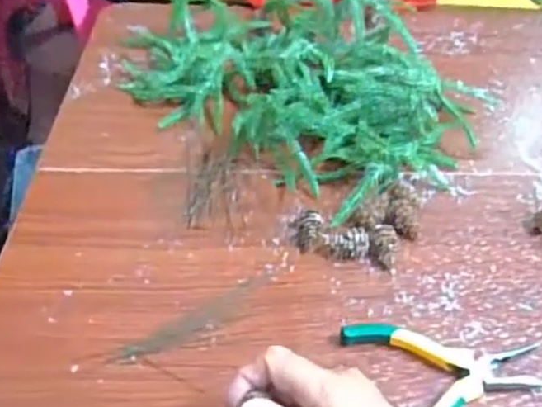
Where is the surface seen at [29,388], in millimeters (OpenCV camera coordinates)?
(-165, 128, 478)

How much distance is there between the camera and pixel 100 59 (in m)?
0.736

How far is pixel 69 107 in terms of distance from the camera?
677 millimetres

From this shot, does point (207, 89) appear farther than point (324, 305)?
Yes

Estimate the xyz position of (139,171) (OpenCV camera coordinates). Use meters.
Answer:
(-0.120, -0.030, 0.619)

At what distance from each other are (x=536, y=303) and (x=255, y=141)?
28.9cm

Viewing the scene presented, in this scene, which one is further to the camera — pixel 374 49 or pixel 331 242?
pixel 374 49

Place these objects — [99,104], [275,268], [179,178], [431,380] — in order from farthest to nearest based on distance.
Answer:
[99,104], [179,178], [275,268], [431,380]

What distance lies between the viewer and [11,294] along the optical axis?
52.7 cm

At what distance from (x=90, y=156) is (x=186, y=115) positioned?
100 millimetres

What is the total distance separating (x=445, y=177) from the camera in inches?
23.60

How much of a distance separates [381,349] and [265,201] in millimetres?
178

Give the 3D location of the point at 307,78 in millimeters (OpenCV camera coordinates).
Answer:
(37, -124, 640)

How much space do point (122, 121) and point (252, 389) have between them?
1.173 ft

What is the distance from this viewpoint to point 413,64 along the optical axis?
0.607 meters

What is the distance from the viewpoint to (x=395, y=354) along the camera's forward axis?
48.7 centimetres

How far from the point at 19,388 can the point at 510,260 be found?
1.281ft

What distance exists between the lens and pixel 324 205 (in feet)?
1.919

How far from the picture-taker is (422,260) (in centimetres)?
54.1

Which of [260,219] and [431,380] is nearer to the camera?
[431,380]

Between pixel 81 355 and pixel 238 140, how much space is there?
24.8 cm

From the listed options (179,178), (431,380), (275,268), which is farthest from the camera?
(179,178)

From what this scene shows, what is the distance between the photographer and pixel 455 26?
0.776 meters
